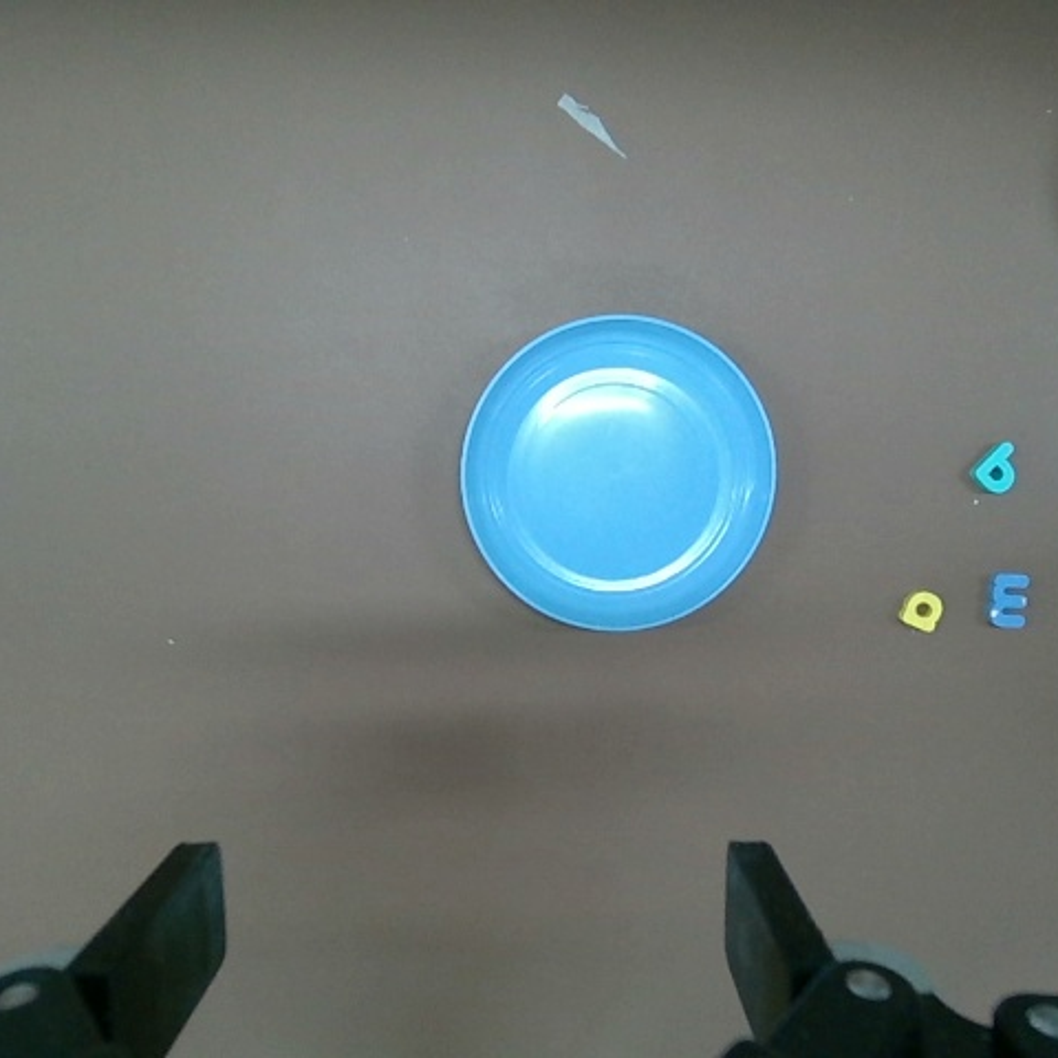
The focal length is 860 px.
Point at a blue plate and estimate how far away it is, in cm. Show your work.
Pixel: (620, 441)
Edge pixels: (461, 472), (774, 472)
Apparent size = 774 − 461 = 313 px
True size ≈ 19.7 cm
Distance = focal length × true size ÷ apparent size = 860 × 19.7 ÷ 313 = 54.1 cm
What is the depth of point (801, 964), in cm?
11.4
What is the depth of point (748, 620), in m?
0.572
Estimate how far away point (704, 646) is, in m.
0.573
